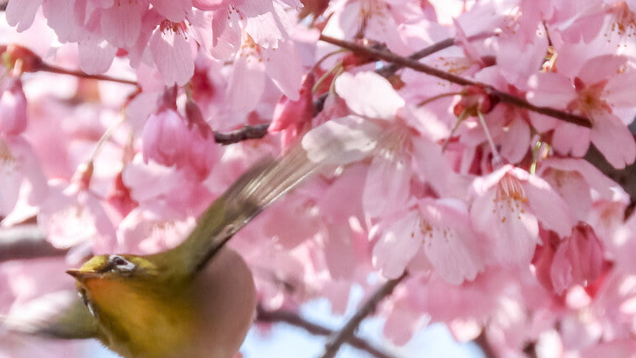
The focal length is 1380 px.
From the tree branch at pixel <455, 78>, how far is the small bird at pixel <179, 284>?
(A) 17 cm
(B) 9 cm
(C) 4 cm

(B)

